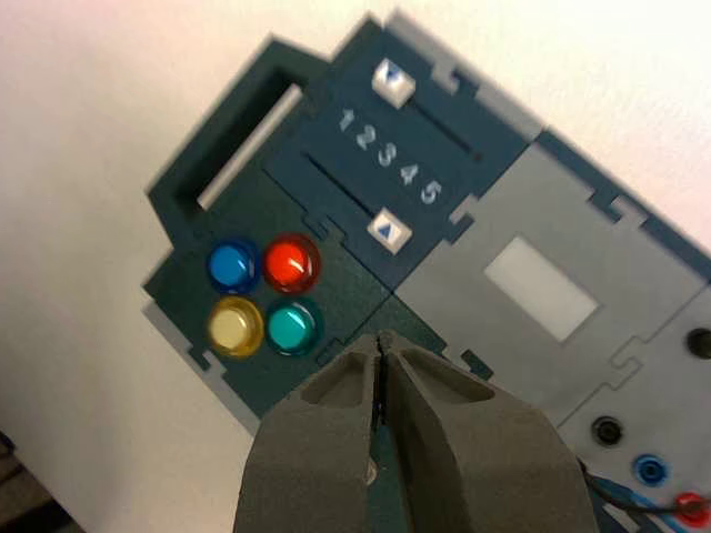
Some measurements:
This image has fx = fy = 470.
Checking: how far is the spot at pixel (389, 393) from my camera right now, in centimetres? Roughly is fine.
12
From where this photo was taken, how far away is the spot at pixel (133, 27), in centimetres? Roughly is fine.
38
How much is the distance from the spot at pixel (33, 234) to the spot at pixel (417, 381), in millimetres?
417
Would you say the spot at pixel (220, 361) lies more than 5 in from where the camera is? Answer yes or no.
Yes.
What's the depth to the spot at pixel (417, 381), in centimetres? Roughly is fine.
10
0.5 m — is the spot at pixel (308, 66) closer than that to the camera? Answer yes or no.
Yes.
